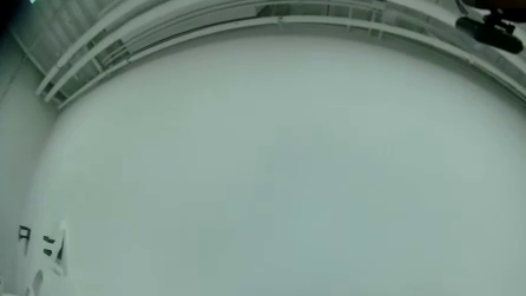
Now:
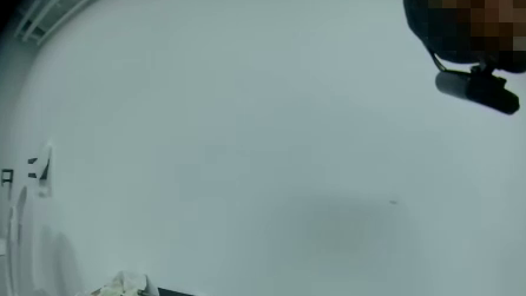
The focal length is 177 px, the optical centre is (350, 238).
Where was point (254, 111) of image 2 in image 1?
[249, 242]
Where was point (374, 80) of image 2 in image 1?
[361, 192]
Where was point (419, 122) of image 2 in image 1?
[410, 226]
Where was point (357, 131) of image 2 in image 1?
[350, 253]
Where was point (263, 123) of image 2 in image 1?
[259, 255]
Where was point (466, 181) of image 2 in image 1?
[465, 271]
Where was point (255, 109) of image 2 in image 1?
[250, 240]
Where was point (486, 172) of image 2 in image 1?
[485, 254]
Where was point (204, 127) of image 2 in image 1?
[205, 258]
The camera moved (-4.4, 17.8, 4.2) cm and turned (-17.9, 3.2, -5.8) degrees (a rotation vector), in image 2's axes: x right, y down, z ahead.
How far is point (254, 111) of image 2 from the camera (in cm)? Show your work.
Match in image 1: (249, 242)
Lens distortion: too large to triangulate
Depth ~ 37.3 cm
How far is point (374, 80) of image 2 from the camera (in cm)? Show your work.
Match in image 1: (361, 192)
Lens distortion: too large to triangulate
Depth ~ 43.0 cm
